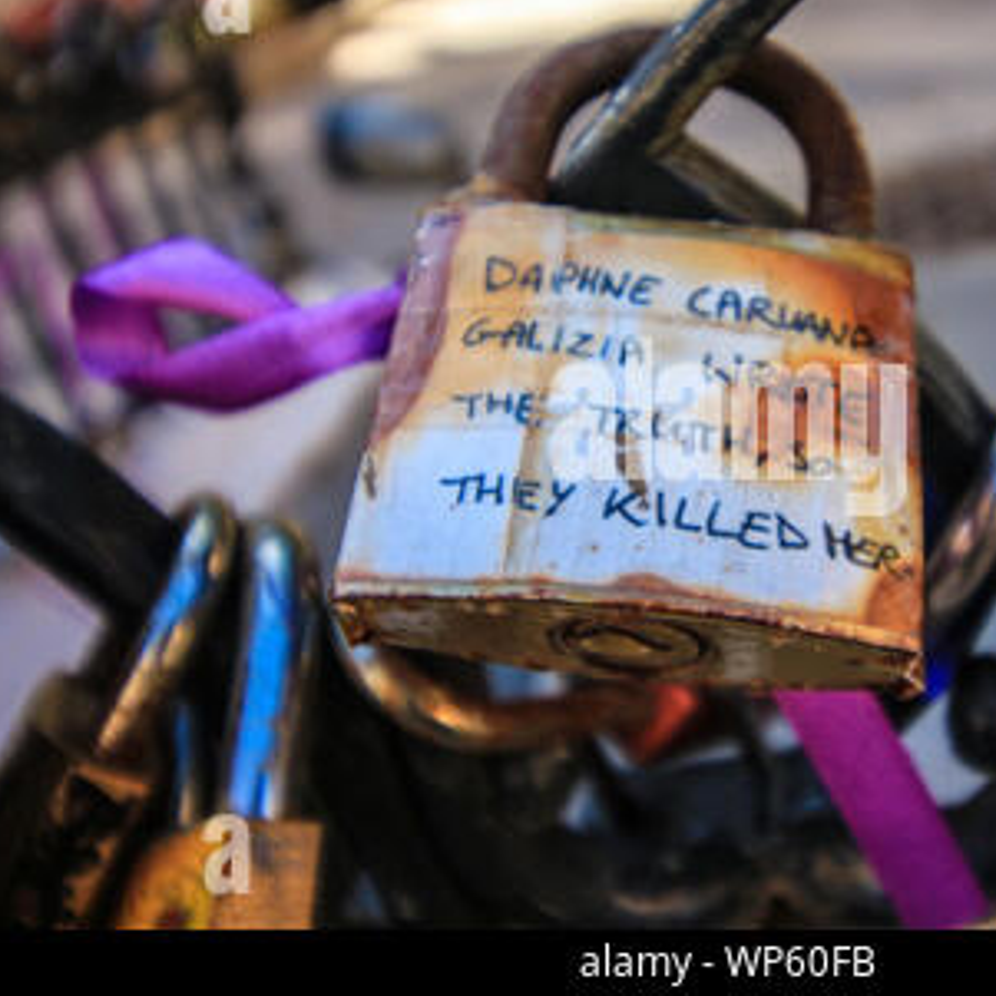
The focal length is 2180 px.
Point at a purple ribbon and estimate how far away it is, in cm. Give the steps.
Position in the image: (365, 332)
Edge pixels: (120, 259), (981, 895)
Size in the image = sqrt((981 - 120)^2 + (895 - 259)^2) = 1070 px
Real size ≈ 10.4 cm
Distance from the camera = focal length * real size / size in the image = 2180 * 10.4 / 1070 = 21.2 cm
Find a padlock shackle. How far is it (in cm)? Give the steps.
Position in the image: (752, 81)
Edge pixels: (501, 104), (861, 143)
Size in the image = sqrt((861 - 501)^2 + (143 - 104)^2) = 362 px
Real size ≈ 3.4 cm
Distance from the camera = focal length * real size / size in the image = 2180 * 3.4 / 362 = 20.5 cm
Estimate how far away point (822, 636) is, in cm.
18.0
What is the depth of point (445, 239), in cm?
19.6
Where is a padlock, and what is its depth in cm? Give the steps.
Position in the image: (650, 421)
Edge pixels: (584, 673), (756, 51)
Size in the image = sqrt((756 - 584)^2 + (673 - 51)^2) = 645 px
Real size ≈ 5.5 cm
Distance from the camera = focal length * real size / size in the image = 2180 * 5.5 / 645 = 18.6 cm
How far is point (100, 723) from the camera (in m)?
0.210
